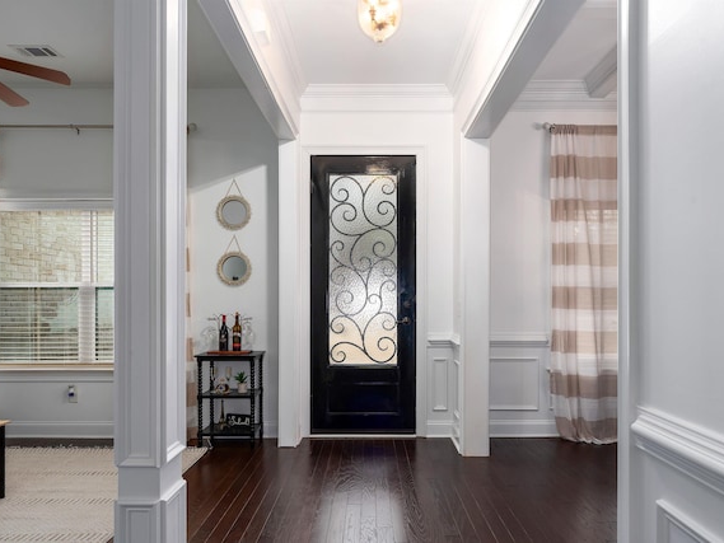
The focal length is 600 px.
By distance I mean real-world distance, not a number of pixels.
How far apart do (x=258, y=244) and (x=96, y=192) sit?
4.72 feet

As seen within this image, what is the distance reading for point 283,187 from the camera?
472 cm

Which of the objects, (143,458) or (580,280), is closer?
(143,458)

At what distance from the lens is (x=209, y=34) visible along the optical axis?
406 centimetres

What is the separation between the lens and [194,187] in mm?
5070

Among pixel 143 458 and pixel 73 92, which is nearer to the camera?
pixel 143 458

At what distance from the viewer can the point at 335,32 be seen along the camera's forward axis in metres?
3.90

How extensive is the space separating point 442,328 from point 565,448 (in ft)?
4.34

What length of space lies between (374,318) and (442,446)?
3.79 feet

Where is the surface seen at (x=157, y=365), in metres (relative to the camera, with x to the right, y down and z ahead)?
(-0.54, 0.25, 1.60)

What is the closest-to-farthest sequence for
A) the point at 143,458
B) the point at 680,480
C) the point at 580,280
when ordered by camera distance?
1. the point at 680,480
2. the point at 143,458
3. the point at 580,280

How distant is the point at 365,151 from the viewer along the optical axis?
495 centimetres

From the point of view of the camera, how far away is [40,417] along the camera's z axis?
16.7 ft

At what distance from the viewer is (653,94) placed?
1.37m

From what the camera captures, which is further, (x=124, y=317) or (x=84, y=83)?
(x=84, y=83)

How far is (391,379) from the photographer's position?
4965mm

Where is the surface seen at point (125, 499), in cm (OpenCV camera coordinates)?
(-63, 60, 159)

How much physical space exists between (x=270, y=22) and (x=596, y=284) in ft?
10.3

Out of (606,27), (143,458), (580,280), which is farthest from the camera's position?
(580,280)

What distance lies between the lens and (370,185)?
4992mm

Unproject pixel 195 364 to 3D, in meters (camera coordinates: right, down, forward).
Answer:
(-1.38, 0.77, 4.97)

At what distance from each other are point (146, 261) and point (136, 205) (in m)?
0.15

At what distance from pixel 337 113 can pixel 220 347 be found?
2158 mm
